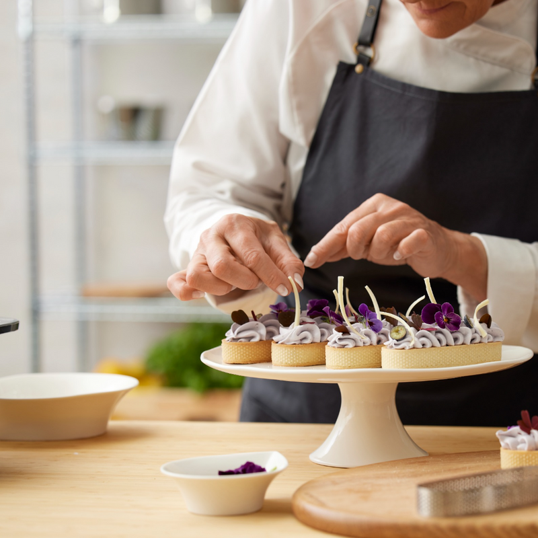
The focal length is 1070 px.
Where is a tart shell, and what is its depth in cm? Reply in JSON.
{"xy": [442, 356], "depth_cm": 101.6}
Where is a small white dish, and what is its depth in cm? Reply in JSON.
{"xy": [224, 486], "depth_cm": 85.1}
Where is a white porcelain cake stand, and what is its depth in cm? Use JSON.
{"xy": [366, 402], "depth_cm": 102.0}
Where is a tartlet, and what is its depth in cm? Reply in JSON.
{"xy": [442, 339], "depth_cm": 101.9}
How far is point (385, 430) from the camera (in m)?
1.01
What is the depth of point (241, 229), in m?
1.09
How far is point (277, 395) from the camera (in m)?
1.35
